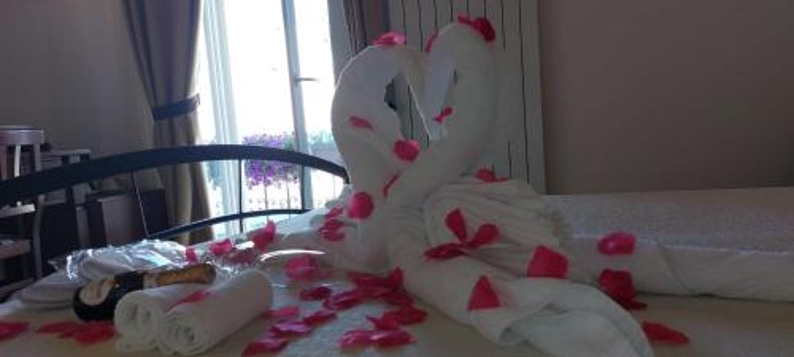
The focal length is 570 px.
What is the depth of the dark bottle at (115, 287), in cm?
83.2
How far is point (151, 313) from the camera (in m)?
0.721
